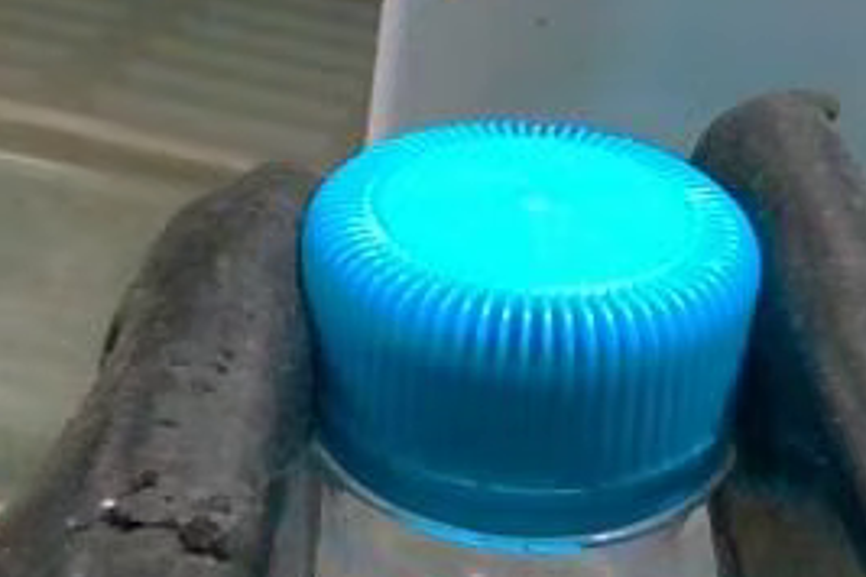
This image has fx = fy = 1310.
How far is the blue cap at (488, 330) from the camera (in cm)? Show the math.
True span ≈ 2.6 cm
Opposite edges: (316, 330), (747, 330)
Span in the image = 747 − 316 = 431 px
Distance = focal length × true span ÷ span in the image = 1310 × 2.6 ÷ 431 = 7.9 cm
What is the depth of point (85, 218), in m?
0.64
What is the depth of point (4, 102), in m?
0.64
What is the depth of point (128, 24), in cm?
74.5
